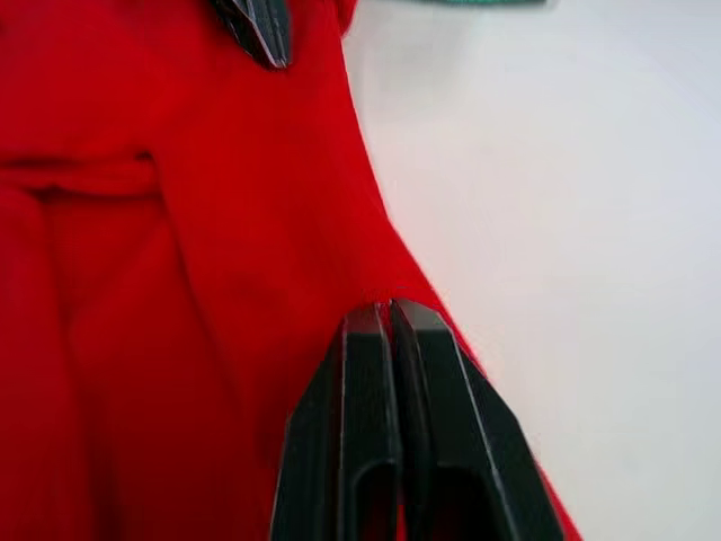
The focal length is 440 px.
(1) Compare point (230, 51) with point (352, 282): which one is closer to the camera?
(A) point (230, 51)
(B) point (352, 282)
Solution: B
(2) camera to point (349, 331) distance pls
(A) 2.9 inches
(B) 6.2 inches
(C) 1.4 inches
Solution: A
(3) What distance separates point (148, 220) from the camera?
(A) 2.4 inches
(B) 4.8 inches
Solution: B
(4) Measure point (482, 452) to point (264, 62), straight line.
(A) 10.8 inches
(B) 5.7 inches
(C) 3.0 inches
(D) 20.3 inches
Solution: B
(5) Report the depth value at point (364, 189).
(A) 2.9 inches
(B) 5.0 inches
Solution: B
